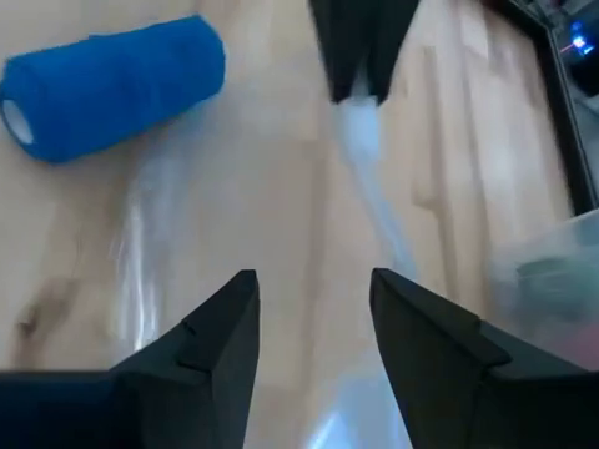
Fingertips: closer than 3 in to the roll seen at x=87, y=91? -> No.
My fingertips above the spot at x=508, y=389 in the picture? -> Yes.
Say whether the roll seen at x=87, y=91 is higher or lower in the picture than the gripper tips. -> Higher.
